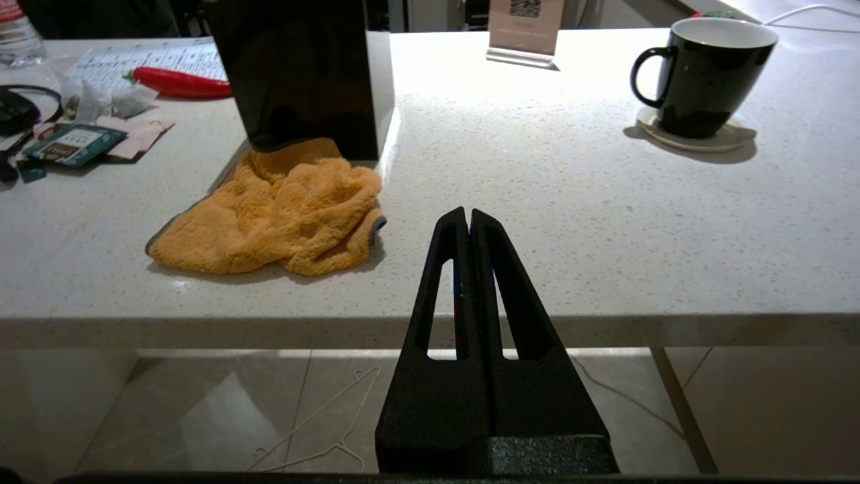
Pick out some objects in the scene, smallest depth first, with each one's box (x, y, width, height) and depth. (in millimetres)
orange cloth: [147, 138, 238, 138], 366 mm
black box: [205, 0, 189, 161], 390 mm
black mug: [630, 18, 148, 120], 409 mm
teal packet: [24, 124, 102, 43], 460 mm
white coaster: [636, 107, 121, 46], 469 mm
red chili pepper: [130, 67, 102, 32], 568 mm

